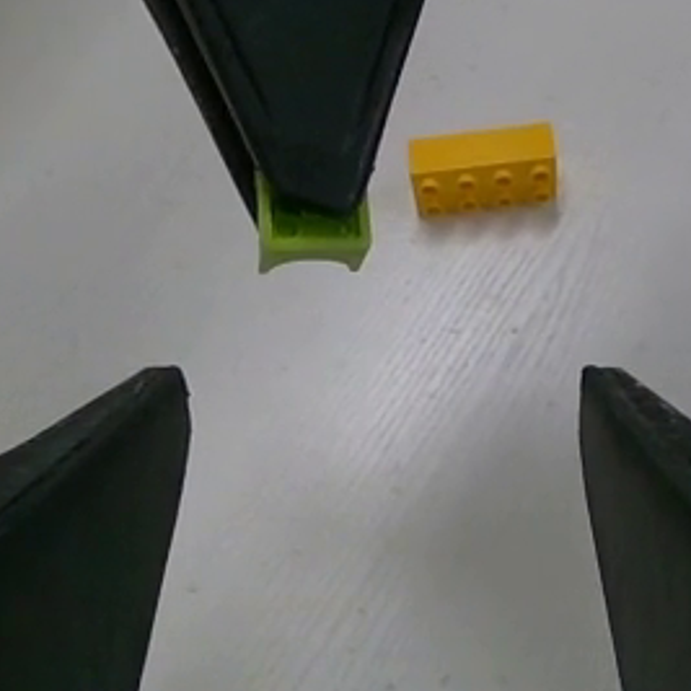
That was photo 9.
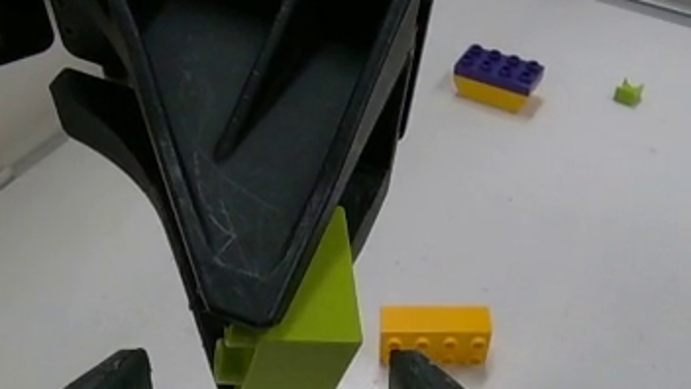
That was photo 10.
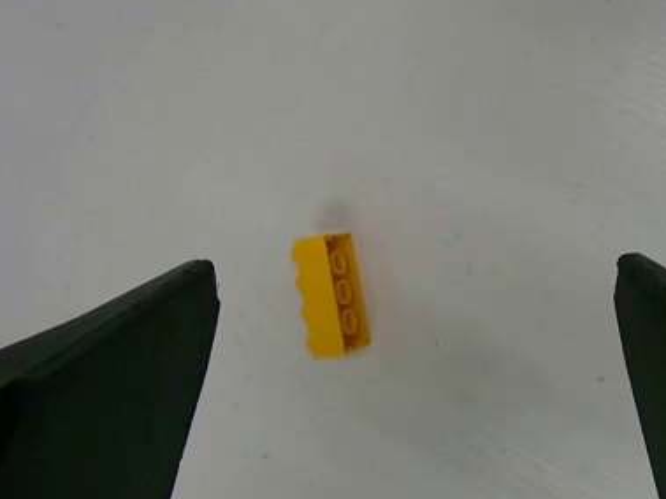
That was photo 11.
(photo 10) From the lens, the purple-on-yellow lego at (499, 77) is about 59.7 cm away.
